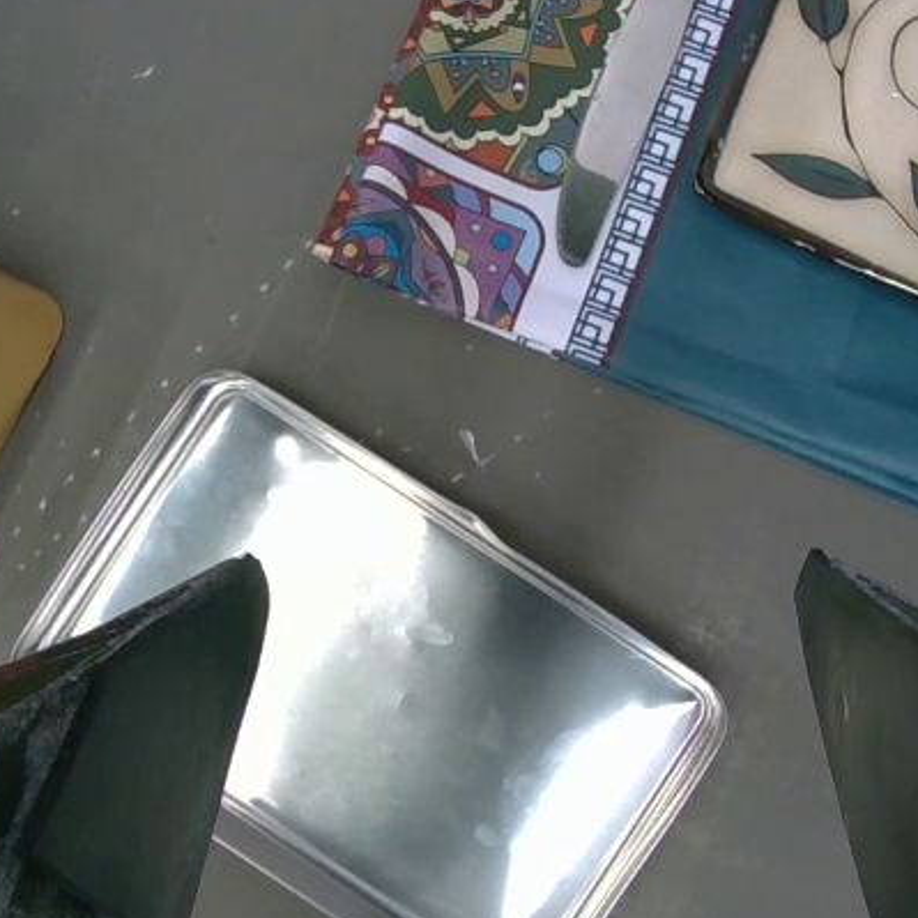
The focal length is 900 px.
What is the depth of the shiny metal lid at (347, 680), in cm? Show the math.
True size ≈ 20.1 cm
Endpoints: (100, 516), (636, 873)
Size in pixels = √((636 - 100)² + (873 - 516)²) = 644 px
Depth = focal length × true size / size in pixels = 900 × 20.1 / 644 = 28.1 cm
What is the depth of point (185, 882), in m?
0.117
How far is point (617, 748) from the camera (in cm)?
27.9
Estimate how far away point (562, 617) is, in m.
0.281
